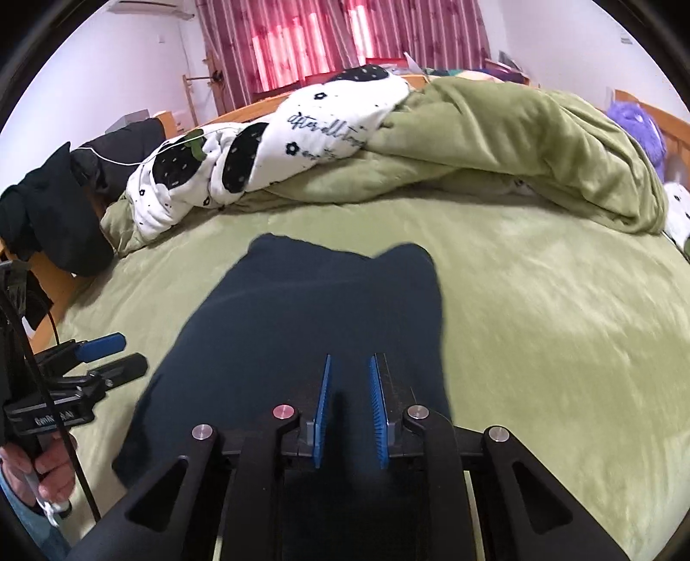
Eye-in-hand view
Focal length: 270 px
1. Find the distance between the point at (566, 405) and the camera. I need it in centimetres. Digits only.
15.8
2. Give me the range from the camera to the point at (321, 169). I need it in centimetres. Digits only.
47.5
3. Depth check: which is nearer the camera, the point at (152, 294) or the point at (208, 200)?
point at (152, 294)
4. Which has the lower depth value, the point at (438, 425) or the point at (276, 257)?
point at (438, 425)
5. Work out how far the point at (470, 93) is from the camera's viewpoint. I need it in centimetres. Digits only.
32.6
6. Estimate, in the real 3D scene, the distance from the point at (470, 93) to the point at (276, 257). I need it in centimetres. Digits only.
42.2
